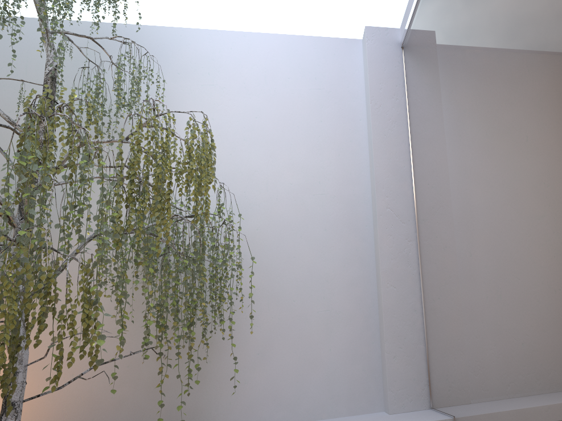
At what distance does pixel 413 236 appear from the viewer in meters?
3.39

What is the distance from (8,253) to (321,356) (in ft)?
6.61

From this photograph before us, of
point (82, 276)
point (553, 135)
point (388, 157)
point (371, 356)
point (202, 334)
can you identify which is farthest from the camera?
point (388, 157)

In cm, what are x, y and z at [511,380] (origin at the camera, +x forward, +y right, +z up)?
(181, 95, -72)

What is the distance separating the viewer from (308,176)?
147 inches

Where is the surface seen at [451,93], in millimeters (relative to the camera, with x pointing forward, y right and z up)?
(2609, 923, 673)

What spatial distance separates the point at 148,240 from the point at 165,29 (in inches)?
83.0

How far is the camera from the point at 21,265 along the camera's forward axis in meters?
2.28

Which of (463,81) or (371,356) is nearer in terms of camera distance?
(463,81)

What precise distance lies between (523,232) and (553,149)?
37 centimetres

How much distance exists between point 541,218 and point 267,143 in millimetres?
2534

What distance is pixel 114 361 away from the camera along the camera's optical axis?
134 inches

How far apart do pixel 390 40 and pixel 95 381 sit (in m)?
3.16

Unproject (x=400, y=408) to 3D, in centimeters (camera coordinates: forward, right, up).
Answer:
(305, 79, -133)

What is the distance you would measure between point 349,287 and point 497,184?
5.67ft

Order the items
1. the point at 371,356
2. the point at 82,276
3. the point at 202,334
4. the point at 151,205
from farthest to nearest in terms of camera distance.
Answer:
the point at 371,356, the point at 202,334, the point at 151,205, the point at 82,276

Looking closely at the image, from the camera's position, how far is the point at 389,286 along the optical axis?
329 cm

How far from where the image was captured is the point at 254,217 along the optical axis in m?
3.66

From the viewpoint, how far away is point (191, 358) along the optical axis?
3.14 metres

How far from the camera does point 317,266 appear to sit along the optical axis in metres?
3.54

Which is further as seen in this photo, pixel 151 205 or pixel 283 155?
pixel 283 155

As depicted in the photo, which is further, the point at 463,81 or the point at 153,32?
the point at 153,32

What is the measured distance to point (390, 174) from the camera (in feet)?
11.6
